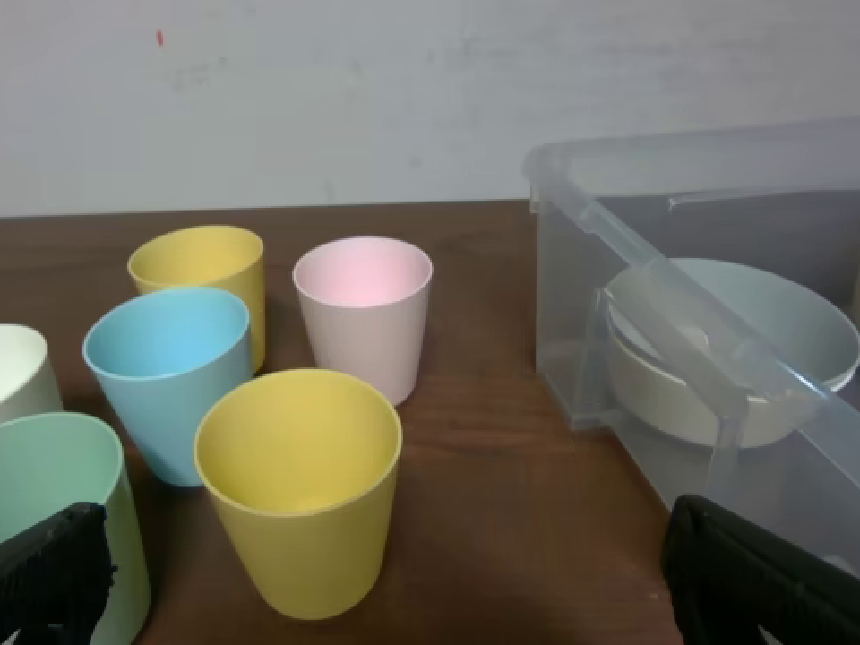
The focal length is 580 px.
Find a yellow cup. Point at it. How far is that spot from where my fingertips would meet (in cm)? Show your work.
Where the fingertips would meet: at (368, 530), depth ≈ 9.5 cm
Yellow cup: at (301, 432), depth ≈ 25.3 cm
Forward = object depth − fingertip depth = 25.3 − 9.5 = 15.8 cm
Right of the fingertips ≈ -3.1 cm
Down from the fingertips ≈ 1.3 cm
Total distance = √(forward² + right² + down²) = √(15.8² + (-3.1)² + 1.3²) = 16.2 cm
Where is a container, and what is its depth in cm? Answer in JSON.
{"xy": [758, 197], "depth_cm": 34.6}
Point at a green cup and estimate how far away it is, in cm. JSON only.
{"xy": [42, 464], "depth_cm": 23.3}
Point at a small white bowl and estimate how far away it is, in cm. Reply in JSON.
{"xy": [798, 321], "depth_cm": 30.2}
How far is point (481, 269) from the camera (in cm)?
48.0
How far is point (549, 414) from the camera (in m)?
0.34
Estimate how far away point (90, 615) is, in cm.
9.5
